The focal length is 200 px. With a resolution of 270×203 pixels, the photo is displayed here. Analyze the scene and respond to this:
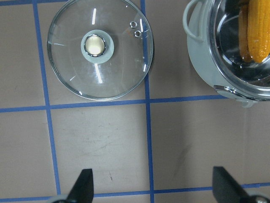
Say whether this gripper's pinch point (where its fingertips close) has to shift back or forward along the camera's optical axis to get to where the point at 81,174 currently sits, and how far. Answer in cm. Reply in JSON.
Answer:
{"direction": "back", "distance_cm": 2.4}

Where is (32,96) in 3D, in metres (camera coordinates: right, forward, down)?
(-0.248, 0.462, -0.012)

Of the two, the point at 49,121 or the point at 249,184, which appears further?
the point at 249,184

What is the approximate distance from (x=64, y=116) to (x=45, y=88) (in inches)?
3.12

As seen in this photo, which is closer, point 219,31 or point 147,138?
point 219,31

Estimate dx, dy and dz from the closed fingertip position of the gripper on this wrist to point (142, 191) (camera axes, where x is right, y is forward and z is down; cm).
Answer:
(0.2, 34.4, 17.3)

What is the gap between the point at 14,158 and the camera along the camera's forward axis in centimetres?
48.7

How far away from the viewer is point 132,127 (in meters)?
0.477

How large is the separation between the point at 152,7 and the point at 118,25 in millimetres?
84

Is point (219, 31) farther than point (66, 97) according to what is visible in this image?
No

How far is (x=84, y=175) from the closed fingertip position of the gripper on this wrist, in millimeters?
55

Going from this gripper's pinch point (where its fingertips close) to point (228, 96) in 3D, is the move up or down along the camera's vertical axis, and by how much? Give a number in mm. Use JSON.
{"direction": "up", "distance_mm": 67}

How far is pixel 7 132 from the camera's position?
1.562 ft

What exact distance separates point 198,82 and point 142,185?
11.56 inches

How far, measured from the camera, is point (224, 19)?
398 mm

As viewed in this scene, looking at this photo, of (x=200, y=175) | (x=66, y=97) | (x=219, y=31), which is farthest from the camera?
(x=200, y=175)

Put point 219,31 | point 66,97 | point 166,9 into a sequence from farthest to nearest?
point 66,97, point 166,9, point 219,31

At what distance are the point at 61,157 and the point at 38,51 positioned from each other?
26.1 cm

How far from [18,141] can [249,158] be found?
22.87 inches

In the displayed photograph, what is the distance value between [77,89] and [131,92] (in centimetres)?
12.7

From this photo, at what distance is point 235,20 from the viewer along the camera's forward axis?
15.95 inches

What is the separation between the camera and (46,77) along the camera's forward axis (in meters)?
0.456

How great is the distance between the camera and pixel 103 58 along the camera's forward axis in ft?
1.378

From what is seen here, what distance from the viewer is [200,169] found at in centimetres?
49.7

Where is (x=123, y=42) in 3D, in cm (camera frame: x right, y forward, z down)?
(-3.2, 44.5, -13.2)

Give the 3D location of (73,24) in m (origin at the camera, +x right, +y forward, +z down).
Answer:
(-0.143, 0.437, -0.171)

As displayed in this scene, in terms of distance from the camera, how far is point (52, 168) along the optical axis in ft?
1.614
